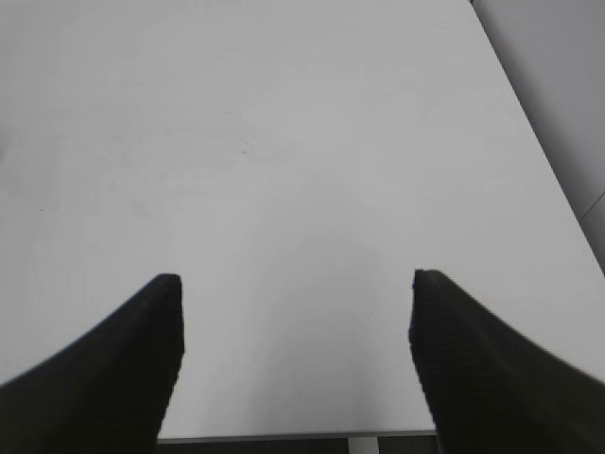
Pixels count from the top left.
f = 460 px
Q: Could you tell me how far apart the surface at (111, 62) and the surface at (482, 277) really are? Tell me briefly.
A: Roughly 463 millimeters in a straight line.
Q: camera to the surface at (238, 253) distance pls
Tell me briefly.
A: Looks like 396 millimeters.
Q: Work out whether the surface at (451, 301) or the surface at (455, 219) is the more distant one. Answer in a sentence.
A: I'd go with the surface at (455, 219).
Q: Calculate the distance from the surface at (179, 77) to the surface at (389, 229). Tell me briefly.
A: Roughly 301 millimeters.
